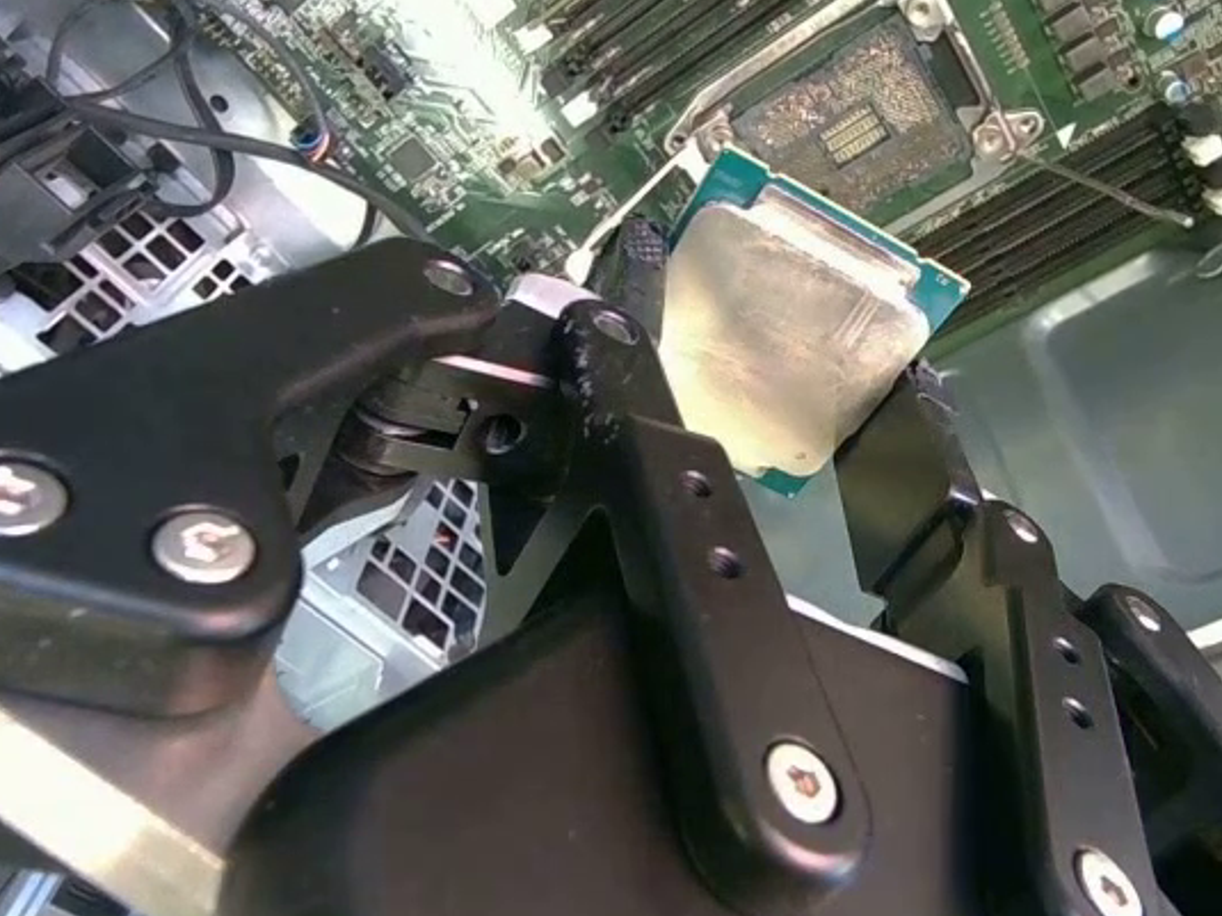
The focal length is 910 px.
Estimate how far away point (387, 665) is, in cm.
31.3
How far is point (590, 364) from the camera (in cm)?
10.3
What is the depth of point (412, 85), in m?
0.278
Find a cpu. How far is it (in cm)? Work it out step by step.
Location: (784, 330)
Edge pixels: (668, 268), (887, 394)
Size in pixels = √((887 − 668)² + (394 − 268)²) = 253 px
Actual size ≈ 4.2 cm
Distance from the camera = focal length × actual size ÷ size in pixels = 910 × 4.2 ÷ 253 = 15.1 cm
